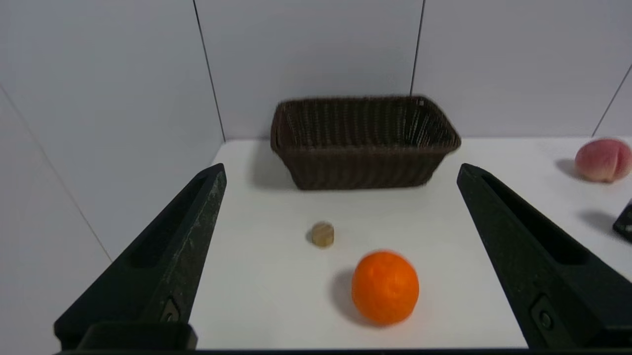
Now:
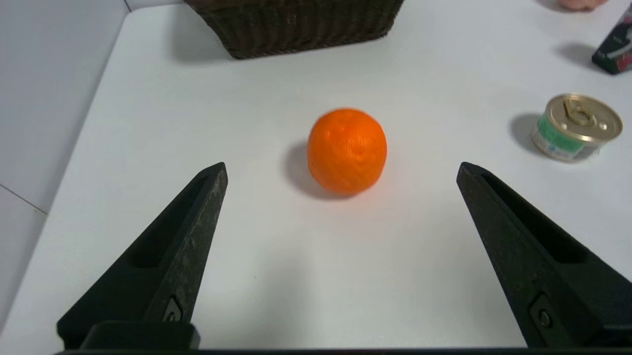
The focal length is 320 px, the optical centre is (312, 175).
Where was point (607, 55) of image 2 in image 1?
[626, 227]
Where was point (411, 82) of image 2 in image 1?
[445, 228]
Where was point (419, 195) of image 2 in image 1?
[448, 336]
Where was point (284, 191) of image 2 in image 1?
[328, 312]
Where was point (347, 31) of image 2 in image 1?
[393, 179]
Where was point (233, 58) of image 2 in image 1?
[299, 189]
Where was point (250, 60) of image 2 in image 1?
[312, 192]
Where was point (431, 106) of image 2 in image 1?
[462, 253]
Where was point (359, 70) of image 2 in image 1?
[401, 212]
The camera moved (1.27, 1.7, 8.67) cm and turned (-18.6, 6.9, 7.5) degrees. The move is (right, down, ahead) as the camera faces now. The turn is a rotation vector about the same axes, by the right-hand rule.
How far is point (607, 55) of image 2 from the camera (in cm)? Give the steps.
In image 1: (626, 227)
Lens distortion: small
With the camera's turn undone = (626, 227) rotated by (18.6, -6.9, -7.5) degrees = (560, 86)
Shift in x = 560 - 607 = -47 px
Pixels from centre = 560 - 312 = 248 px
Depth = (focal length · move right - pixels from centre · move ahead) / shift = (320 · 1.27 - 248 · 8.67) / (-47) = (406.4 - 2150.16) / (-47) = -1743.76 / (-47) = 37.1 cm
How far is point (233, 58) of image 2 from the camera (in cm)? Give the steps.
In image 1: (299, 189)
Lens distortion: small
With the camera's turn undone = (299, 189) rotated by (18.6, -6.9, -7.5) degrees = (253, 87)
Shift in y = 87 - 58 = 29 px
Pixels from centre = 87 - 175 = -88 px
Depth = (focal length · move down - pixels from centre · move ahead) / shift = (320 · 1.7 - (-88) · 8.67) / 29 = (544 - (-762.96)) / 29 = 1306.96 / 29 = 45.1 cm
